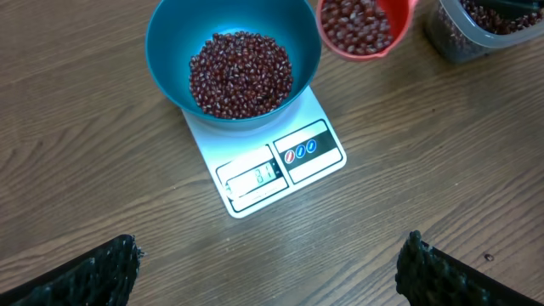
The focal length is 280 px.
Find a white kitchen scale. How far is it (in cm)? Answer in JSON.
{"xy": [267, 161], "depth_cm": 31.8}
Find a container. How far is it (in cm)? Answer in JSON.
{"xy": [463, 42], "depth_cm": 32.8}
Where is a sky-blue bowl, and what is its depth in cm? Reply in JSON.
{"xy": [185, 21], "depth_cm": 29.9}
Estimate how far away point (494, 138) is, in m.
0.356
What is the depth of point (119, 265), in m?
0.085
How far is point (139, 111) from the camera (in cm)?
34.8
